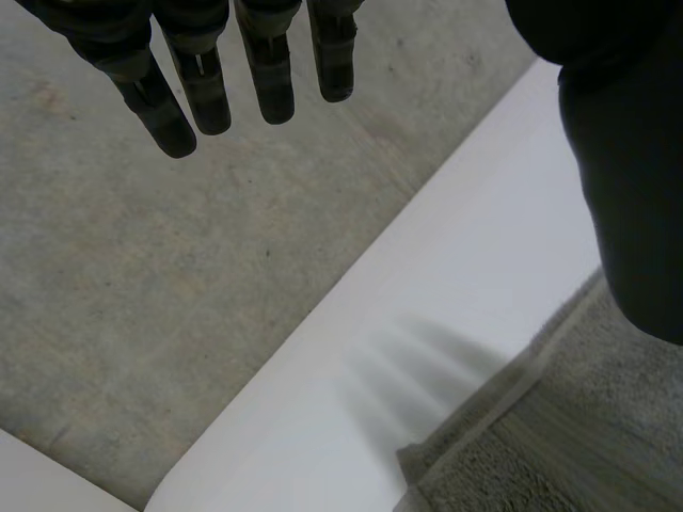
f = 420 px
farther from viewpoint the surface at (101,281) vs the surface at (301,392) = the surface at (101,281)
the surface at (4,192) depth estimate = 18.5 inches
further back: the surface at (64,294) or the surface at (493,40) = the surface at (493,40)
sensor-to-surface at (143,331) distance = 20.8 inches
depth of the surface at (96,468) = 20.7 inches
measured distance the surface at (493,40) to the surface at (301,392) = 22.9 inches
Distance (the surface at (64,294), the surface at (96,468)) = 8.9 inches
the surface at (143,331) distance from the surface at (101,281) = 3.1 inches
